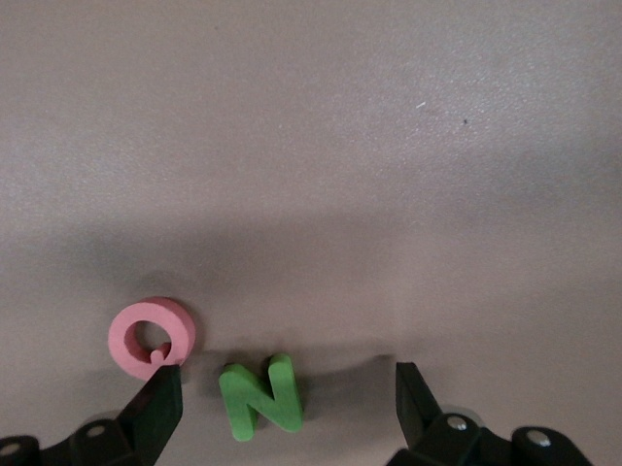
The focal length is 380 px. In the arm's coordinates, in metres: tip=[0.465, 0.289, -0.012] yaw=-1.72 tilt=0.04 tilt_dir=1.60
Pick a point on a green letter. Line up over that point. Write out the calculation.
Green letter: pixel (247, 395)
Where the gripper would land: (288, 371)
Gap right in the image ≈ -0.016 m
Gap up in the image ≈ -0.003 m
Image right, in the arm's axes = (cos(yaw), sin(yaw)) = (cos(-1.72), sin(-1.72)) = (-0.149, -0.989)
Image up, in the arm's axes = (-sin(yaw), cos(yaw)) = (0.989, -0.149)
Move = gap right × image right + gap up × image up = -0.016 × (-0.149, -0.989) + (-0.003) × (0.989, -0.149) = (-0.001, 0.016) m
Target = tip + move = (0.465, 0.289) + (-0.001, 0.016) = (0.464, 0.305) m
Distance to move = √((-0.001)² + 0.016²) = 0.016 m
Lined up to begin with (within 0.02 m)? 0.016 < 0.02, so yes
